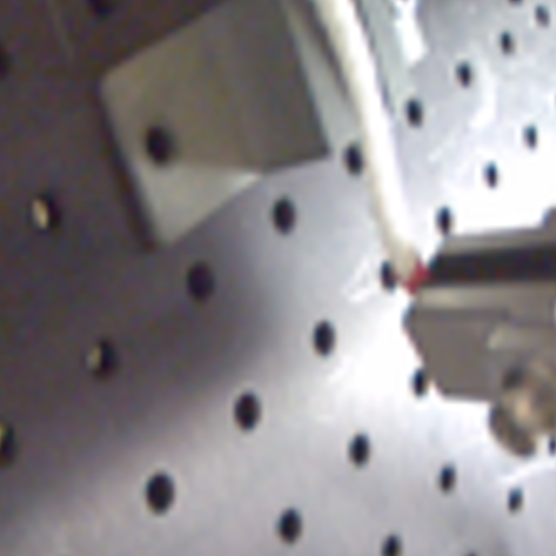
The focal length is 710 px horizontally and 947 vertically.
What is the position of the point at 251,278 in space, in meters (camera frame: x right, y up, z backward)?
(-0.006, 0.000, -0.159)

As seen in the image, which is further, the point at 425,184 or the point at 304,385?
the point at 425,184

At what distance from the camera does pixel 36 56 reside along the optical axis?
0.429 feet

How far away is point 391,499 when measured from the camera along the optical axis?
0.18 m

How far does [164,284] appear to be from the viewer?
0.481 ft

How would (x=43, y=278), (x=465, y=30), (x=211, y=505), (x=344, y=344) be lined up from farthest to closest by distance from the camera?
1. (x=465, y=30)
2. (x=344, y=344)
3. (x=211, y=505)
4. (x=43, y=278)

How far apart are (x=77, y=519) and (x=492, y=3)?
163 millimetres

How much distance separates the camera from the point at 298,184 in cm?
16.6

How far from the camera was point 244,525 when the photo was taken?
15.7 cm

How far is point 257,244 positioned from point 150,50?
41 mm

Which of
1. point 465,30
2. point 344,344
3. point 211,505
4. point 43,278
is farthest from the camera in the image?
point 465,30

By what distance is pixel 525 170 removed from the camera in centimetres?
21.5

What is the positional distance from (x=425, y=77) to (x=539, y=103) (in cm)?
5.5

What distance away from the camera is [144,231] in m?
0.14

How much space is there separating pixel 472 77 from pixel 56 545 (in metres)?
0.15

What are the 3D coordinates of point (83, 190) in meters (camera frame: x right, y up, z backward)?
(-0.039, 0.013, -0.137)

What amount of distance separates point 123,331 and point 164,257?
0.048 ft

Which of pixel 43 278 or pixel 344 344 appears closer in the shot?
pixel 43 278

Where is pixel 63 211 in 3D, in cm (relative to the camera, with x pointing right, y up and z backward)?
(-4.2, 1.0, -13.5)

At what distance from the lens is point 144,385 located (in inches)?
5.66

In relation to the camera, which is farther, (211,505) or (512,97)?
(512,97)

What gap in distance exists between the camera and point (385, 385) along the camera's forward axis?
0.18 m

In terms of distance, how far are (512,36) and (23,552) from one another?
7.09 inches
